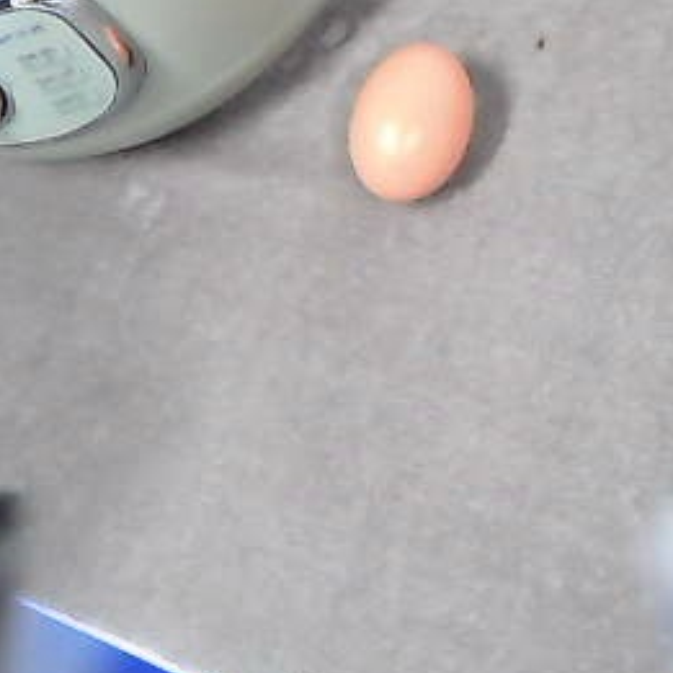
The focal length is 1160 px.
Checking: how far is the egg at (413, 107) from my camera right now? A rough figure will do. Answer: Approx. 0.40 metres.
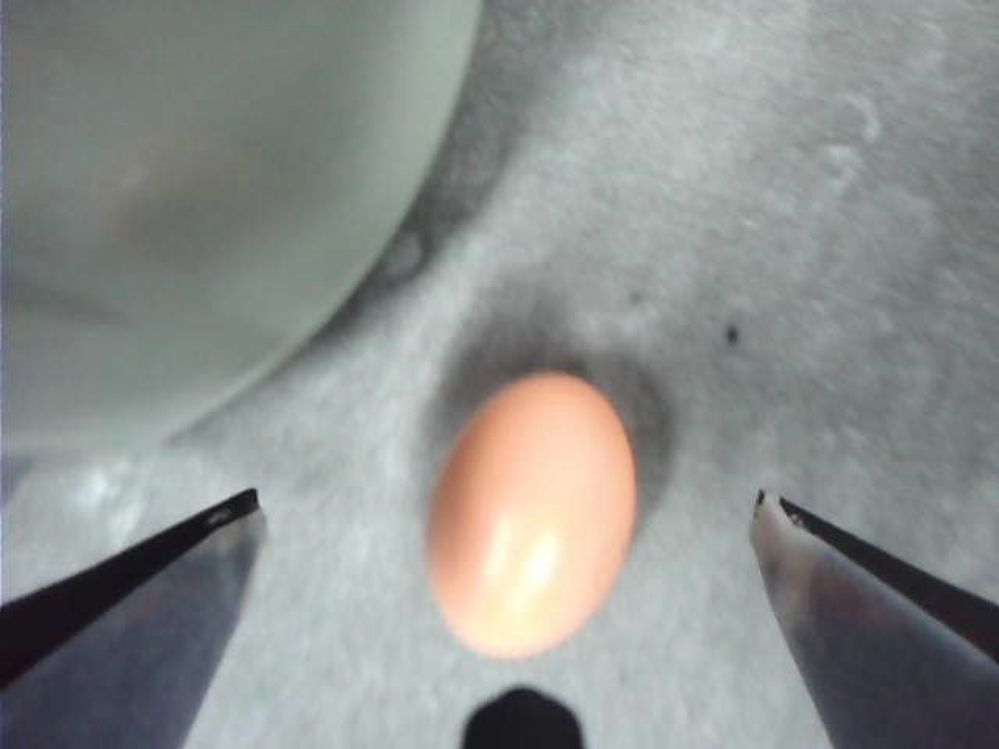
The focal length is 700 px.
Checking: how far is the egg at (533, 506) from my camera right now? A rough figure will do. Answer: Approx. 0.14 metres.
